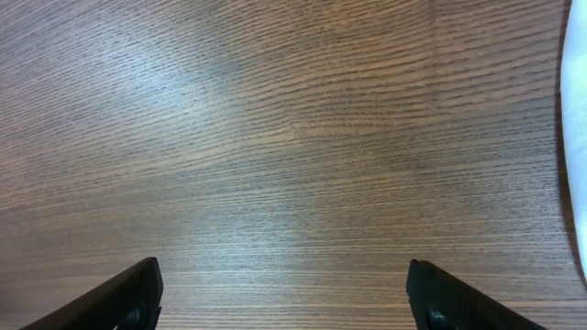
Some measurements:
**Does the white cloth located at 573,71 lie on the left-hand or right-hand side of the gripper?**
From what I can see, right.

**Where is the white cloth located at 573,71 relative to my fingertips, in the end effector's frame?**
Go 12.2 cm right, 5.4 cm up and 6.1 cm forward.

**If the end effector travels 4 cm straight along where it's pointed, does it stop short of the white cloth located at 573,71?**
Yep

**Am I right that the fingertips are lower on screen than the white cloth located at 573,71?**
Yep.

